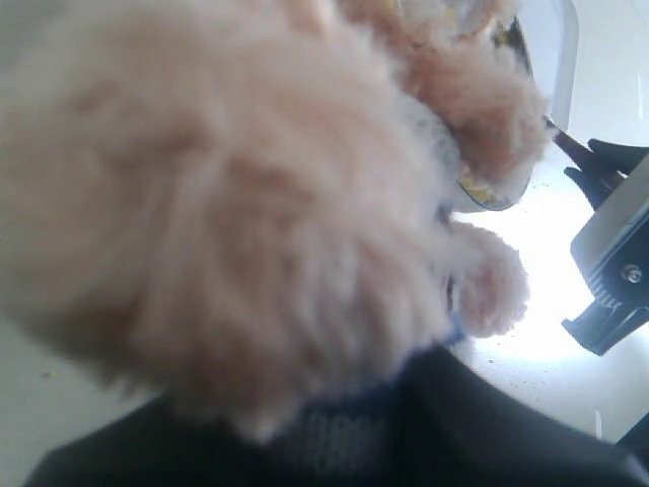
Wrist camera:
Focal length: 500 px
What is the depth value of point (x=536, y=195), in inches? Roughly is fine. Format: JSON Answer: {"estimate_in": 19}
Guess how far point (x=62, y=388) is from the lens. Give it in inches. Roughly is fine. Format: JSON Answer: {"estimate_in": 7}
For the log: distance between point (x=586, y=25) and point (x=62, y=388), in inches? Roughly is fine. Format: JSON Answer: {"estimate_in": 29}
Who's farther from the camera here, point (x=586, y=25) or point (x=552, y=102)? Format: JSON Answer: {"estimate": "point (x=586, y=25)"}
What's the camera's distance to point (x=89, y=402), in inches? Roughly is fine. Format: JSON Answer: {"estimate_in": 7}
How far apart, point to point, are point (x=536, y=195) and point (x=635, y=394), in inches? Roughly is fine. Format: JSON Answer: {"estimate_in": 15}
